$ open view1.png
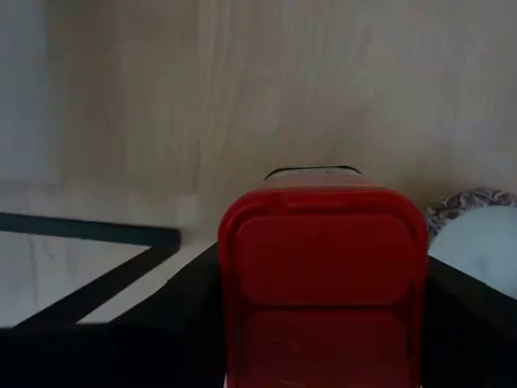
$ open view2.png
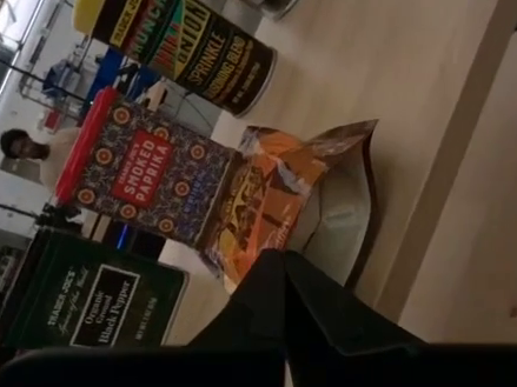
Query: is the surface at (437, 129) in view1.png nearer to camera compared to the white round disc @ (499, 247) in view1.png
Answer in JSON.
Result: {"estimate": false}
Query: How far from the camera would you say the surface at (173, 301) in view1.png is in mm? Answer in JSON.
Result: {"estimate_mm": 69}
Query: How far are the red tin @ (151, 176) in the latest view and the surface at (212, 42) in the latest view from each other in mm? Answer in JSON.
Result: {"estimate_mm": 82}
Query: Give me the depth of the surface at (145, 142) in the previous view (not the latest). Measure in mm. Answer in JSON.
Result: {"estimate_mm": 197}
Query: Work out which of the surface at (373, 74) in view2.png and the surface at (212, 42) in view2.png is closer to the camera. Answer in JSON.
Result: {"estimate": "surface at (373, 74) in view2.png"}
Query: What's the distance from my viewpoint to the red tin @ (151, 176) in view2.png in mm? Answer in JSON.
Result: {"estimate_mm": 201}
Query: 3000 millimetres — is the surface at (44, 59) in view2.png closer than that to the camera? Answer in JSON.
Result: {"estimate": false}
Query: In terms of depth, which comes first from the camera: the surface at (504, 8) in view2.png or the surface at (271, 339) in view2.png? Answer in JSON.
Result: {"estimate": "surface at (271, 339) in view2.png"}
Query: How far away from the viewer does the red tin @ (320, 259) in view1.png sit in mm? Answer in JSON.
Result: {"estimate_mm": 71}
